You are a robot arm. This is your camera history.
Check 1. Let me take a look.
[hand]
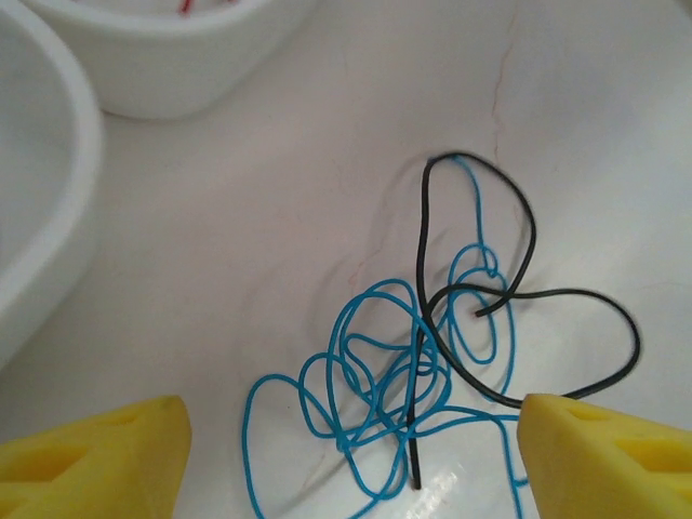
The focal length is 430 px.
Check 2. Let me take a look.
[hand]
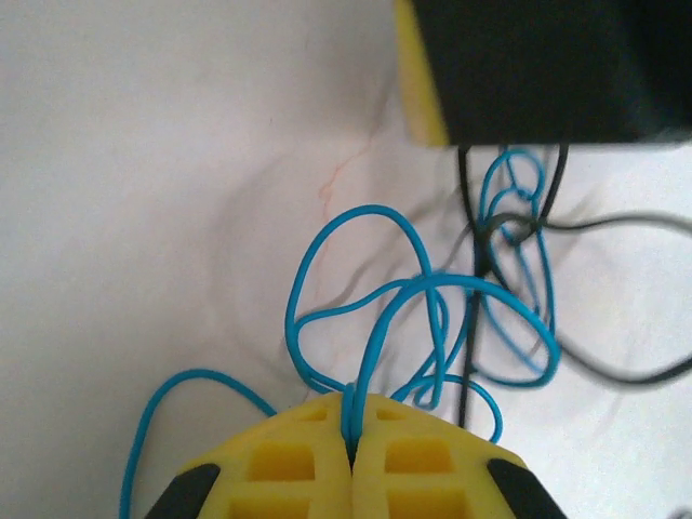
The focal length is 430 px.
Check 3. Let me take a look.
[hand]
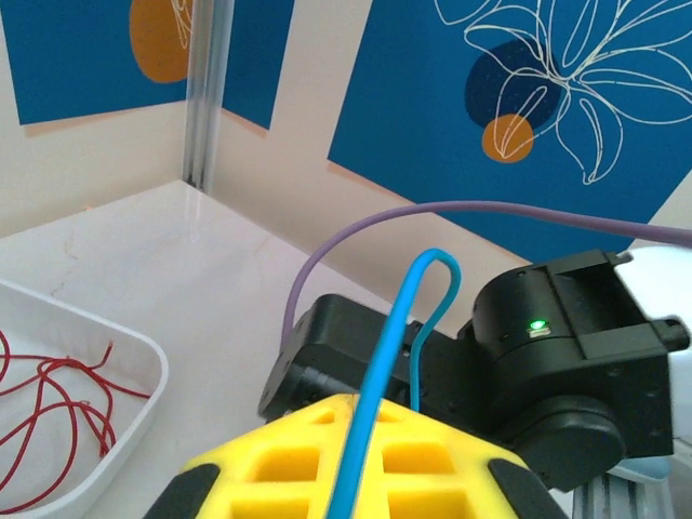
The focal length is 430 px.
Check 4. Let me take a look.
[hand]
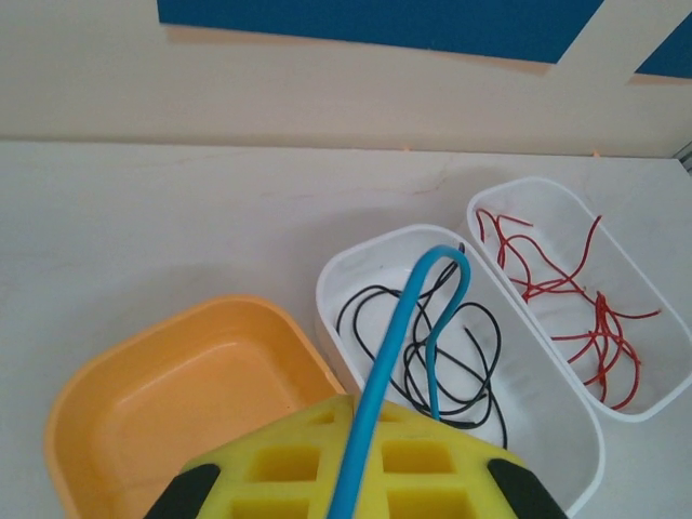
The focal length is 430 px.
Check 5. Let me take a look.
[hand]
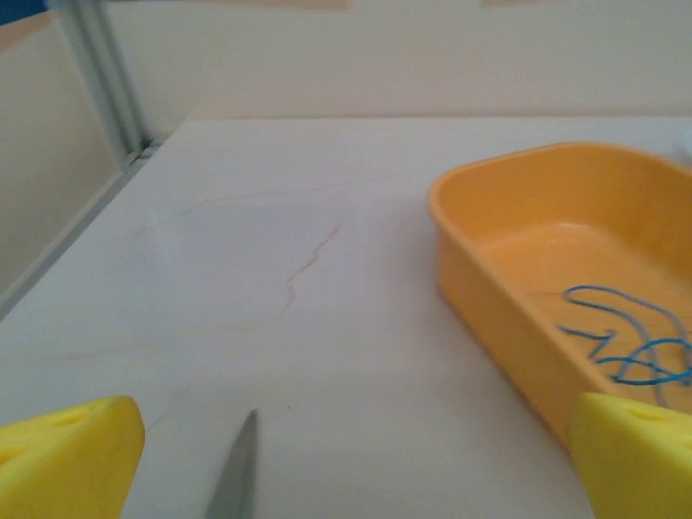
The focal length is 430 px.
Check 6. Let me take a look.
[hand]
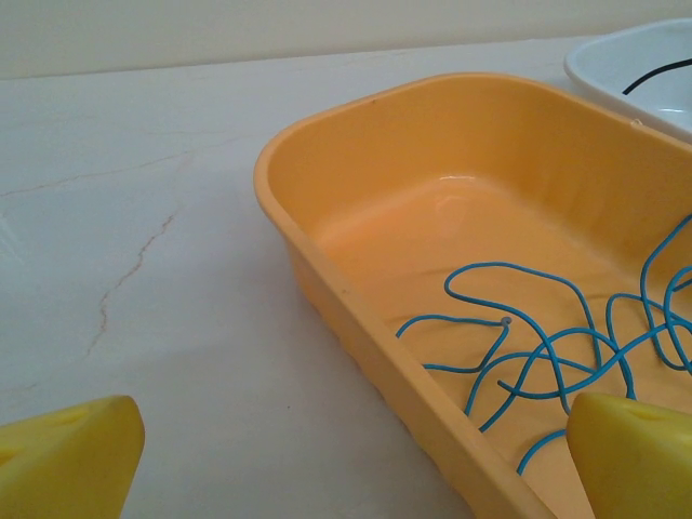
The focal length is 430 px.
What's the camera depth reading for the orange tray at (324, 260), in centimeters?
13.2 cm
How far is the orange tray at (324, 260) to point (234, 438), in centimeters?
8.0 cm
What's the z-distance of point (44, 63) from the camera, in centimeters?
37.9 cm
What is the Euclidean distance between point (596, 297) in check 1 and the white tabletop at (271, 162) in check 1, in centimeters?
18.6 cm
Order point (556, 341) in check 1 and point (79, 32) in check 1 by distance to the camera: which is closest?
point (79, 32) in check 1
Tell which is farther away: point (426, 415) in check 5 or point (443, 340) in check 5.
point (443, 340) in check 5
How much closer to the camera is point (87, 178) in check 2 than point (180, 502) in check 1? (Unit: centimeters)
5.0 cm
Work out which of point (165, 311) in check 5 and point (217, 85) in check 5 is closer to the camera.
point (165, 311) in check 5
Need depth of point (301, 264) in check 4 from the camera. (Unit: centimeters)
40.6 cm
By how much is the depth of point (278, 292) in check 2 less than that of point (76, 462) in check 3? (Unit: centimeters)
23.3 cm
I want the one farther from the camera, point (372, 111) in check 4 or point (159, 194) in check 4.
point (372, 111) in check 4
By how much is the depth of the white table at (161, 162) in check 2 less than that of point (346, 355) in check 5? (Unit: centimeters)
13.6 cm
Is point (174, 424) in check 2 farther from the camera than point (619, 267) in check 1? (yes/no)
no
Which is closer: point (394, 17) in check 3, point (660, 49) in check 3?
point (660, 49) in check 3
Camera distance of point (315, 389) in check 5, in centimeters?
21.8 cm
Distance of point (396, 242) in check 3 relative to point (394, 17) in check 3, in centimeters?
30.5 cm
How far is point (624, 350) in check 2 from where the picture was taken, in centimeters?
16.2 cm
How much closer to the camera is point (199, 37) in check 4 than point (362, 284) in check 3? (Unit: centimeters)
35.8 cm
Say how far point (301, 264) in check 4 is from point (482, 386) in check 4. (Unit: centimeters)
20.0 cm
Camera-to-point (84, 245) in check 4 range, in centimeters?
36.0 cm
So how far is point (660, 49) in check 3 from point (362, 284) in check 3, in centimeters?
48.3 cm
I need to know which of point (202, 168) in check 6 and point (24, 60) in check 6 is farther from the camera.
point (24, 60) in check 6
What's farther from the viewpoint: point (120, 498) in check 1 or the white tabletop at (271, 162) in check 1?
the white tabletop at (271, 162) in check 1
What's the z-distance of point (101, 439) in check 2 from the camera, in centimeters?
8.3 cm
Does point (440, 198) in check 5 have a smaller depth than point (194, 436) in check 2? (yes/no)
no
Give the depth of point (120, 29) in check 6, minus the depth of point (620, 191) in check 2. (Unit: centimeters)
18.8 cm
